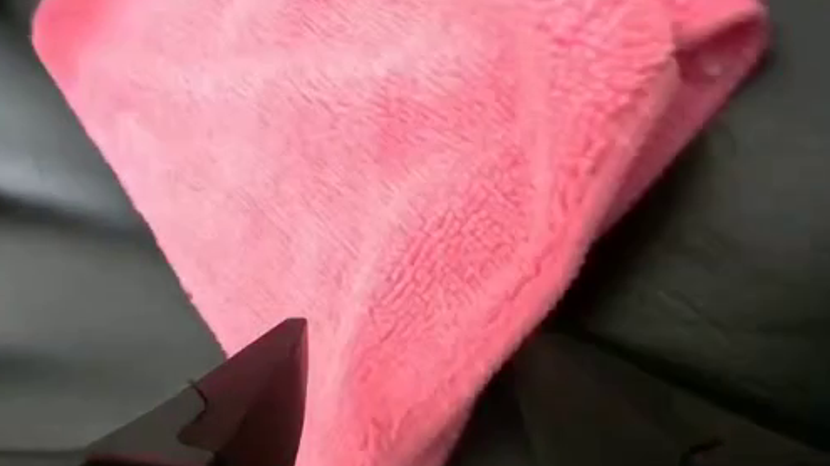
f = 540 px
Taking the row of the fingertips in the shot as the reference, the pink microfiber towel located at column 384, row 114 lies above it.
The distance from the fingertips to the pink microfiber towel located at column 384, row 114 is 2 inches.
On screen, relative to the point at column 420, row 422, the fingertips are higher.
